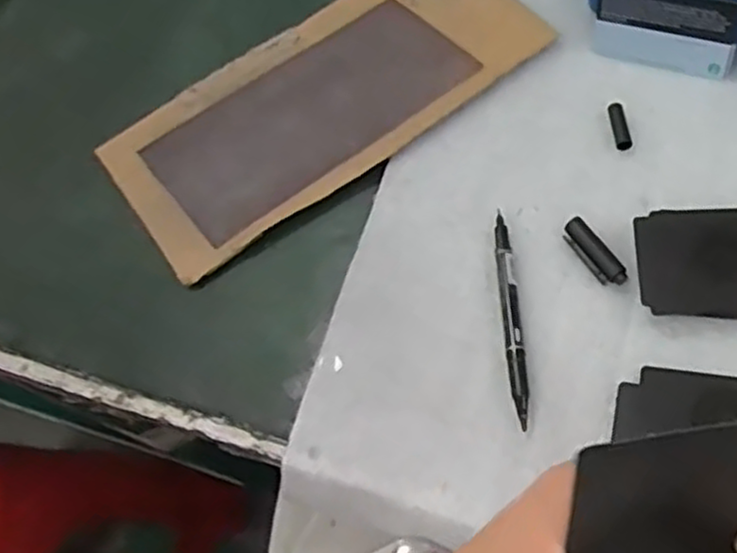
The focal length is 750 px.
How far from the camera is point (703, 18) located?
40.5 cm

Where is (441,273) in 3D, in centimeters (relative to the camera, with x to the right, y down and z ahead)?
(4.4, -0.2, 42.4)

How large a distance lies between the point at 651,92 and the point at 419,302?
19.2 cm

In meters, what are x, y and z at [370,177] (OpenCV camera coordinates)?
(0.004, -0.062, 0.461)

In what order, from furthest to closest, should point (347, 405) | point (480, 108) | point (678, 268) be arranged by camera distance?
point (480, 108) > point (347, 405) > point (678, 268)

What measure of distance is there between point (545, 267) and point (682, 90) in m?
0.145

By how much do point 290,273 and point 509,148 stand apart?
149 millimetres

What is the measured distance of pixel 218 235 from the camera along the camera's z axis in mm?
475

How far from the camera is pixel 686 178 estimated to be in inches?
16.11

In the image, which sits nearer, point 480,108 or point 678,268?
point 678,268

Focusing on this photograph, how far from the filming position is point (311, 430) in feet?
1.339

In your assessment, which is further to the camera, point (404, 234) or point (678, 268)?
point (404, 234)

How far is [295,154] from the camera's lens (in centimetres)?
48.0

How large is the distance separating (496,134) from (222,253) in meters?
0.177

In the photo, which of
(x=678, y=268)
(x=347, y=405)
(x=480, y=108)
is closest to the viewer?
(x=678, y=268)

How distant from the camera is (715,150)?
0.409 metres

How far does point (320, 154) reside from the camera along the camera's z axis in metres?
0.478

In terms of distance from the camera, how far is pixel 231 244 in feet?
1.513

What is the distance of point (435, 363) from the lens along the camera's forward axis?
0.407 meters

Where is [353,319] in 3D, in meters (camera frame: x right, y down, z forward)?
(-0.005, 0.023, 0.429)

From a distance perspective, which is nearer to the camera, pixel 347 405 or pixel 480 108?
pixel 347 405

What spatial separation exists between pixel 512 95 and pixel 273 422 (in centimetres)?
23.8

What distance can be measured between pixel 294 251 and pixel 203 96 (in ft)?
0.450
